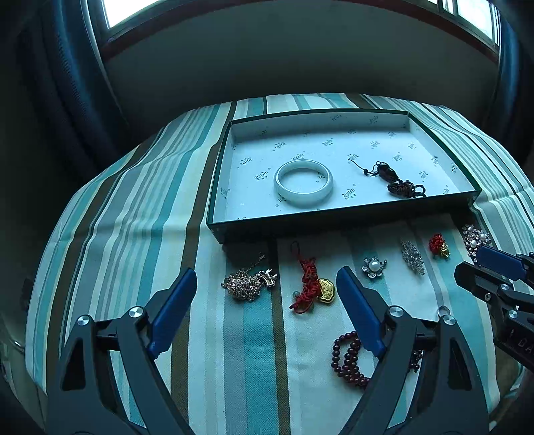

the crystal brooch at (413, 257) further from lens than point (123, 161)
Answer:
no
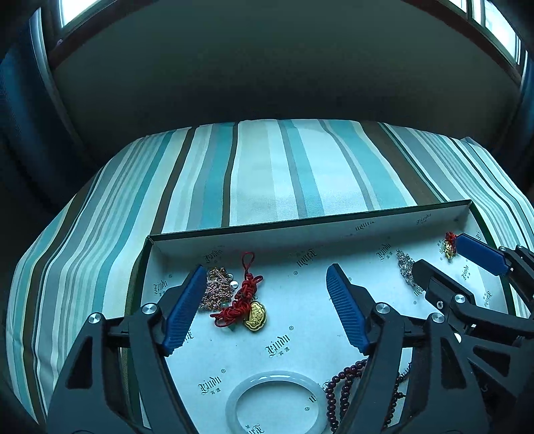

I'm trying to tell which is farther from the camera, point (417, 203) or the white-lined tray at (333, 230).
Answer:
point (417, 203)
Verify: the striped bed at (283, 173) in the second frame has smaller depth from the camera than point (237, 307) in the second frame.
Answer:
no
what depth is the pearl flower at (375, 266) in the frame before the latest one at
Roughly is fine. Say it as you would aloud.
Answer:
six inches
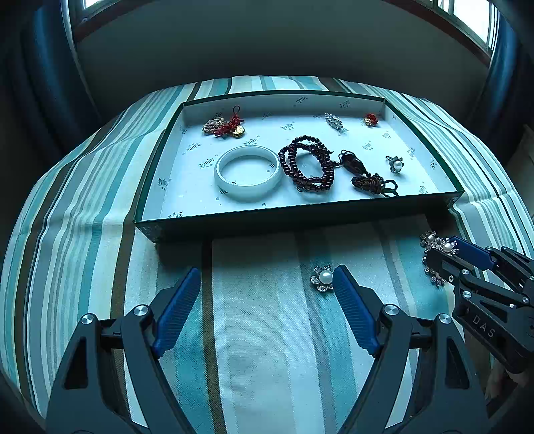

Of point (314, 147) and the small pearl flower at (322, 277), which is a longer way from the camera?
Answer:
point (314, 147)
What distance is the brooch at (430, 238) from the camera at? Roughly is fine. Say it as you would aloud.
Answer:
six inches
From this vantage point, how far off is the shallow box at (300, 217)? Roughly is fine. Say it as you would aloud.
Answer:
six inches
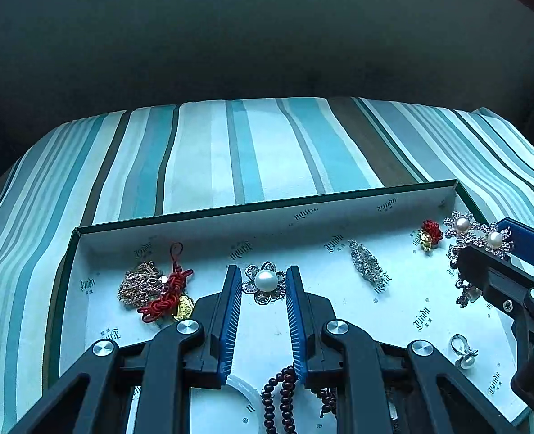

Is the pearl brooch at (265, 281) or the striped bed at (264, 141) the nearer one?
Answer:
the pearl brooch
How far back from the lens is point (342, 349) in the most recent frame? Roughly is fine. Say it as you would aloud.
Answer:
three inches
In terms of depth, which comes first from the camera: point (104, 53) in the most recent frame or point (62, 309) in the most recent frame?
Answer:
point (62, 309) in the most recent frame
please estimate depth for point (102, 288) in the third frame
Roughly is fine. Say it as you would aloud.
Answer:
five inches
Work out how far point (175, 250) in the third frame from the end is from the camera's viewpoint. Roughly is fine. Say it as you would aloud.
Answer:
six inches
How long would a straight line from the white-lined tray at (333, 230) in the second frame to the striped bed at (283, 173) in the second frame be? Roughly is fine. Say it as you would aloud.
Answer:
four inches
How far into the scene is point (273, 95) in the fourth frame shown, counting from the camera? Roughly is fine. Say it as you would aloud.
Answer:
twenty-four inches
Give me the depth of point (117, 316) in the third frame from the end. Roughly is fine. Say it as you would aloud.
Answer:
five inches
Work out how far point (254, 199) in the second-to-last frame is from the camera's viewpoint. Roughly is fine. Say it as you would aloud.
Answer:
seven inches
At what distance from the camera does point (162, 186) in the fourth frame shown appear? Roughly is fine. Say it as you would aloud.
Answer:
ten inches
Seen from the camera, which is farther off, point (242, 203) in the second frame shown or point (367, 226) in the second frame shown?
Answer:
point (242, 203) in the second frame shown
